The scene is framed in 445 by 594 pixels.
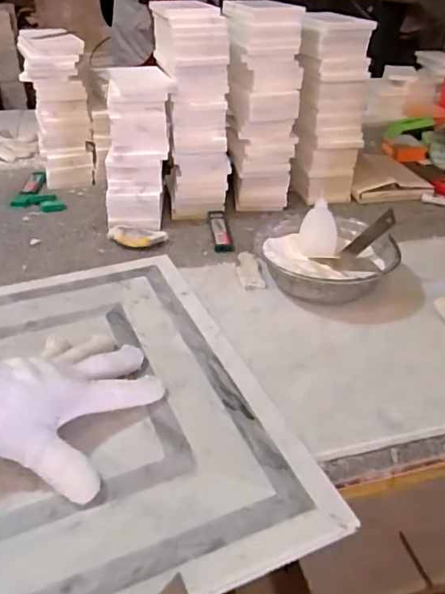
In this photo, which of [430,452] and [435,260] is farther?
[435,260]

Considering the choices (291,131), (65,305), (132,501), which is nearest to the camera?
(132,501)

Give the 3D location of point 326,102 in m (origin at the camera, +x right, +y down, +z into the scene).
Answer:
(0.155, -0.290, 0.777)

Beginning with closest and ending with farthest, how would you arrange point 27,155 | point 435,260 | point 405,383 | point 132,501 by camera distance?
point 132,501 < point 405,383 < point 435,260 < point 27,155

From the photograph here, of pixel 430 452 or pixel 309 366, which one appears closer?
pixel 430 452

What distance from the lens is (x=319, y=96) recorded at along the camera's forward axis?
766 millimetres

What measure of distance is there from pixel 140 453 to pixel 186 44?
51.5 cm

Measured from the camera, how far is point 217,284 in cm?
65.0

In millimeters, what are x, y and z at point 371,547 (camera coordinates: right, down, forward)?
(214, 356, 826)

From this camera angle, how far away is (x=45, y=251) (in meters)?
0.730

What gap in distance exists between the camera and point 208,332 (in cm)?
55.2

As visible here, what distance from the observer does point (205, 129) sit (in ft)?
2.461

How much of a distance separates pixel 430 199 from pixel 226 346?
524 mm

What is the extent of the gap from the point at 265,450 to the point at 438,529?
21.40 inches

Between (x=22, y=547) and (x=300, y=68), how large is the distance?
0.663 m

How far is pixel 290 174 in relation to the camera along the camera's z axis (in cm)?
82.7

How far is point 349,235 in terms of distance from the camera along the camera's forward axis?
68.7cm

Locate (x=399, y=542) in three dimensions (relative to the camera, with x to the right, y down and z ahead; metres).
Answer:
(0.255, 0.350, 0.828)

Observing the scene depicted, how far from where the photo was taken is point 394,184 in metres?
0.870

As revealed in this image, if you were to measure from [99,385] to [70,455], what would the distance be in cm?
6.1

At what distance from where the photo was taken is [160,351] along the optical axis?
528 mm

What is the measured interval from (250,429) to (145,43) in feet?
4.304

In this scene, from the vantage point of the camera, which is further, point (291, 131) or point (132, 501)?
point (291, 131)
